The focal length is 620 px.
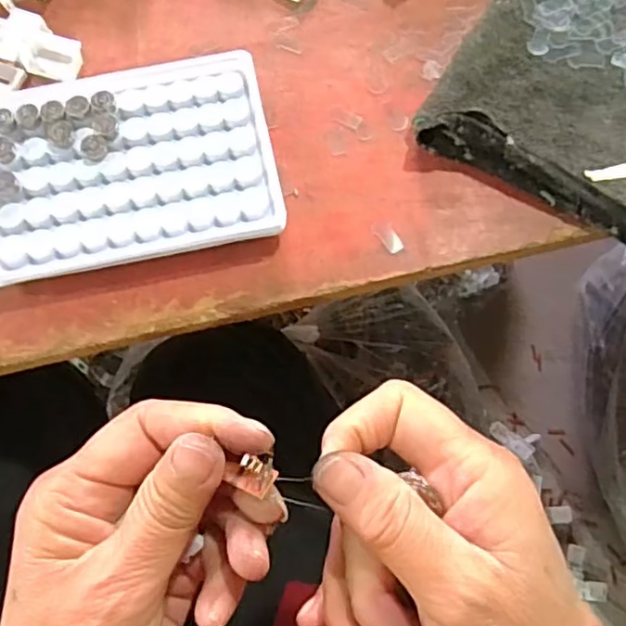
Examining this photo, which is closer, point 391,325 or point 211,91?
point 211,91

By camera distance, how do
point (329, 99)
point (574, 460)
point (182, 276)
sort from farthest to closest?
point (574, 460), point (329, 99), point (182, 276)

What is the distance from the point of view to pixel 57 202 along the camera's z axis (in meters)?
0.266

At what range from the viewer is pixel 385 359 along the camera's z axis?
1.786 feet

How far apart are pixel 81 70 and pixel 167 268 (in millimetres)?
119

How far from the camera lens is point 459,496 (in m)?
0.201

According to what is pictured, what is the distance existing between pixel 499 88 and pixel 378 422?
17.4 centimetres

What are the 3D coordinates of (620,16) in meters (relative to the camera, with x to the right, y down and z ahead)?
(0.149, -0.144, 0.301)

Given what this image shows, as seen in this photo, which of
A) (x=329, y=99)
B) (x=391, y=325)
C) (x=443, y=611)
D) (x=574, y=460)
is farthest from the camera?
(x=574, y=460)

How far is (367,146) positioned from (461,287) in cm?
46.5

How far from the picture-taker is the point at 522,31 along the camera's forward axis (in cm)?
29.8

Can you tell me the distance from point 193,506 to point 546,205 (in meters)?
0.198

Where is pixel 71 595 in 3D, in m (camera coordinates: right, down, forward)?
(-0.072, 0.085, 0.186)

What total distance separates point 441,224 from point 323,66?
102mm

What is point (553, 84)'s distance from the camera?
11.46 inches

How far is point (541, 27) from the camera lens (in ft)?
0.981

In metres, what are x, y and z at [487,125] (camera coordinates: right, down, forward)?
(0.076, -0.082, 0.270)

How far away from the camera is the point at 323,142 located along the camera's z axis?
291mm

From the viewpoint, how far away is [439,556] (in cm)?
19.0

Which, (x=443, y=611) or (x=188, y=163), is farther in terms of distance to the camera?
(x=188, y=163)

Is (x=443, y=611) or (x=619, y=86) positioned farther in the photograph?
(x=619, y=86)

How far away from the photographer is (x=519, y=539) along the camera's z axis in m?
0.193

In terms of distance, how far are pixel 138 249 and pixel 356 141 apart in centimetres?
11.3
